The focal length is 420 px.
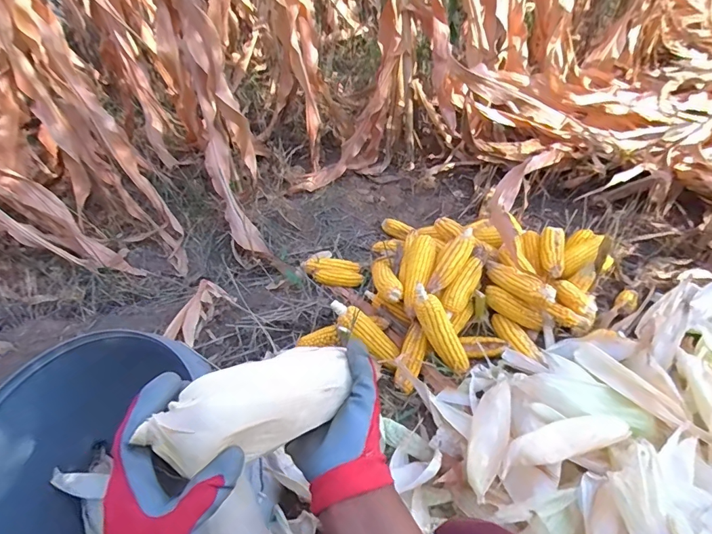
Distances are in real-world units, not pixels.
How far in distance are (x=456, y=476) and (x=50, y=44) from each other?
1.331 meters

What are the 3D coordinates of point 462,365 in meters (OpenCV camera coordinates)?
(0.224, 0.208, 0.896)

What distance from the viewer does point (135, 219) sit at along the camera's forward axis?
1.447 meters

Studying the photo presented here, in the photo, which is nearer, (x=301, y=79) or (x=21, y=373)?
(x=21, y=373)

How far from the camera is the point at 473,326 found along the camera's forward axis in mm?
979

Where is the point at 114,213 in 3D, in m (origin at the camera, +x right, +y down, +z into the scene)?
(-0.852, -0.189, 1.493)

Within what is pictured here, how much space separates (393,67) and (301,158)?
1.573 feet

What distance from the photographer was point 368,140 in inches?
58.60

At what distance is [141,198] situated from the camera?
159.8cm

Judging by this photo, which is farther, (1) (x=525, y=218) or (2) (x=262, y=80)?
(2) (x=262, y=80)

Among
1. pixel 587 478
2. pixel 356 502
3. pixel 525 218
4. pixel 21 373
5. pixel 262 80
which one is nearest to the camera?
pixel 356 502

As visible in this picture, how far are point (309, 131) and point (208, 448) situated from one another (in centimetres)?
135.7

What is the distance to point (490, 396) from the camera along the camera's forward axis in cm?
79.9

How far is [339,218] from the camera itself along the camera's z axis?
4.409 feet

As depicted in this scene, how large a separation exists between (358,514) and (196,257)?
3.553ft

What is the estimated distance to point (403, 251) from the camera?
41.39 inches

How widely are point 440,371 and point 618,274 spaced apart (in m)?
0.562

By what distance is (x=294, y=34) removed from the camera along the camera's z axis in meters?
1.311

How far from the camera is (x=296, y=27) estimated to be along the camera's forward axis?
51.18 inches

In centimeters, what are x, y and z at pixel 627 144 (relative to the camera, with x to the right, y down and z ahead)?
(76.5, -34.6, 119.6)

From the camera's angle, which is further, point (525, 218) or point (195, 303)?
point (525, 218)

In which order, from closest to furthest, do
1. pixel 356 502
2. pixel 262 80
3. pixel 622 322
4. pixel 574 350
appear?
1. pixel 356 502
2. pixel 574 350
3. pixel 622 322
4. pixel 262 80

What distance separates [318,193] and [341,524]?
120.4cm
